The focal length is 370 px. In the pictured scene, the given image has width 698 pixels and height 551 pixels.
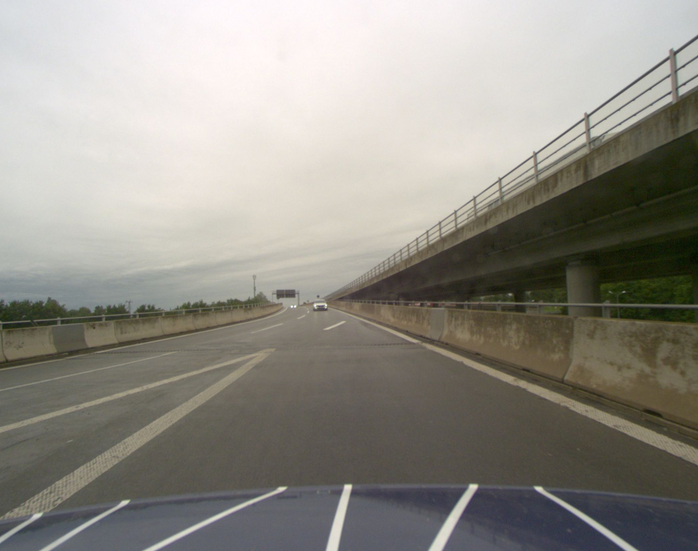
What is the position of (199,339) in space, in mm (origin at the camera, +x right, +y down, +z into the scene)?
(-7167, 3107, 17566)

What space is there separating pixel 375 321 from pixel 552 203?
43.9ft

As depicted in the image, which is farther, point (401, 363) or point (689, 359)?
point (401, 363)

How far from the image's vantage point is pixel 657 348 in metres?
4.11

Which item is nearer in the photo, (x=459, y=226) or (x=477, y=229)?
(x=477, y=229)

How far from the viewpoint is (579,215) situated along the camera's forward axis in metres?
12.8

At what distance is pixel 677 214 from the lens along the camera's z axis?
10803 mm

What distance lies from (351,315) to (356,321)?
5844 millimetres

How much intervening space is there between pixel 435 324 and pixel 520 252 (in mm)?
9420

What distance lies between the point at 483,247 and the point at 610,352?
14946mm

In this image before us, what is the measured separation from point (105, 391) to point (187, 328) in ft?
46.0

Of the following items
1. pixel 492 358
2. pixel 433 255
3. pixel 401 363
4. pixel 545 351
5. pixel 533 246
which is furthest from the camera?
pixel 433 255

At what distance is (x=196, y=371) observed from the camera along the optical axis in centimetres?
934

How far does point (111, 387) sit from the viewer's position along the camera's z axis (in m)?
8.02

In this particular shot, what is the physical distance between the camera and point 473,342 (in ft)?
29.3

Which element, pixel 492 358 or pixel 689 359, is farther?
pixel 492 358

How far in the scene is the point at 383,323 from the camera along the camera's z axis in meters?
20.1

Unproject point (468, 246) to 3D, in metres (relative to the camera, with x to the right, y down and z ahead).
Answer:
(6.05, -1.42, 18.88)

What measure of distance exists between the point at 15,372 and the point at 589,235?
19.8 m

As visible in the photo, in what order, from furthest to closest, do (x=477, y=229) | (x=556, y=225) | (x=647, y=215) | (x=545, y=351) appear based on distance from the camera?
(x=477, y=229), (x=556, y=225), (x=647, y=215), (x=545, y=351)

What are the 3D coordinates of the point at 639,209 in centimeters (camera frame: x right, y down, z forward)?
(797, -178, 1034)

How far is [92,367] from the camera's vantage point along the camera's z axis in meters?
11.2

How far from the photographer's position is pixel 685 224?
1068 cm
